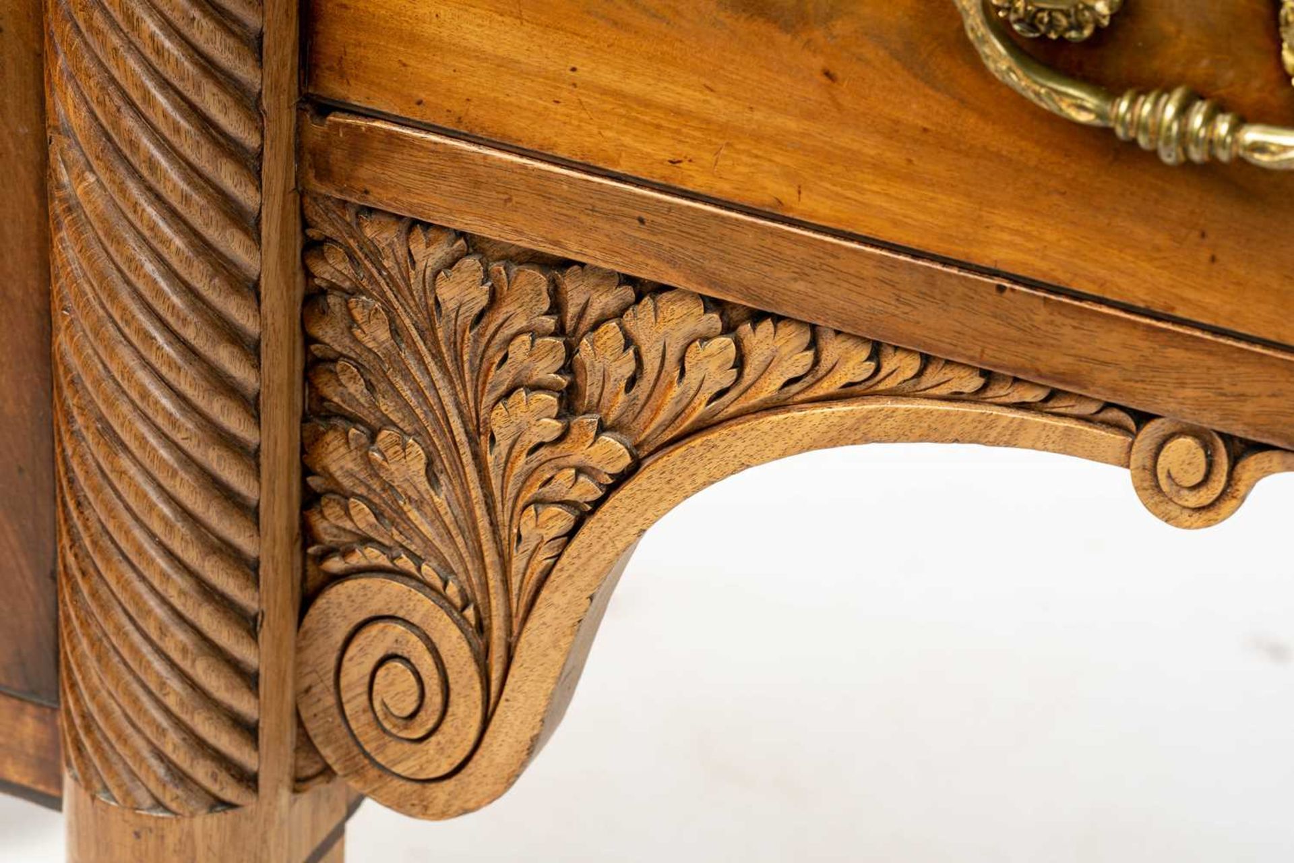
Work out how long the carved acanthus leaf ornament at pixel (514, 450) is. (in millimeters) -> 190 mm
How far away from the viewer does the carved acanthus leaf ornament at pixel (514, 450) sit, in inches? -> 25.8 in
